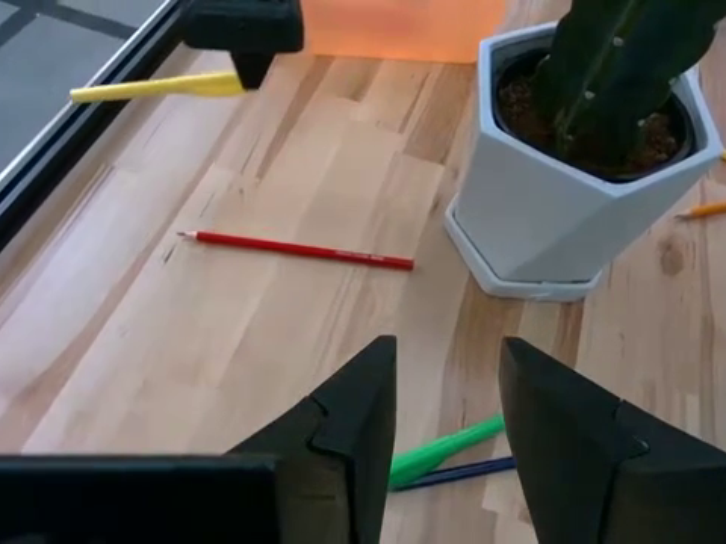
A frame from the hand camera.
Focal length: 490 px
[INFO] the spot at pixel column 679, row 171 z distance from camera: 22.9 centimetres
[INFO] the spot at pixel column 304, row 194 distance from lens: 39.3 centimetres
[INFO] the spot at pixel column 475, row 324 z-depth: 34.0 centimetres
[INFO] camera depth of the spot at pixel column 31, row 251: 36.5 centimetres
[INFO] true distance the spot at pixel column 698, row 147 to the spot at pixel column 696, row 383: 17.2 centimetres
